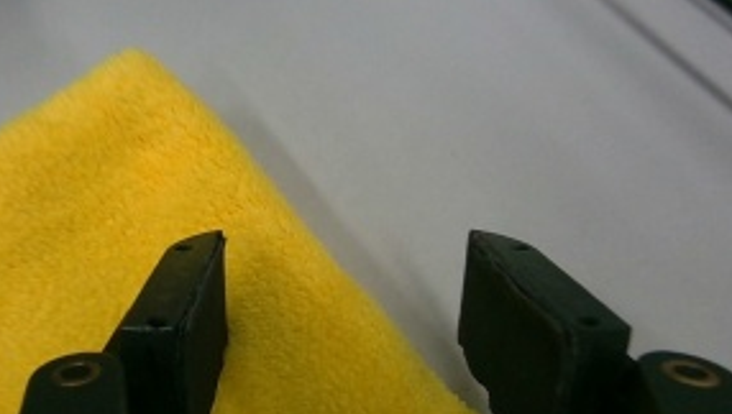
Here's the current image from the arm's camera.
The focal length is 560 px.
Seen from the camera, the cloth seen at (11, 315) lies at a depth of 11.0 cm.
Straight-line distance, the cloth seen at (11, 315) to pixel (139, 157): 5.1 cm.
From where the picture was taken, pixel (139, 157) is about 14.1 cm away.
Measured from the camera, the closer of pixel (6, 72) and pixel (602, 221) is pixel (602, 221).
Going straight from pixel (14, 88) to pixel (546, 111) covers 15.7 cm.
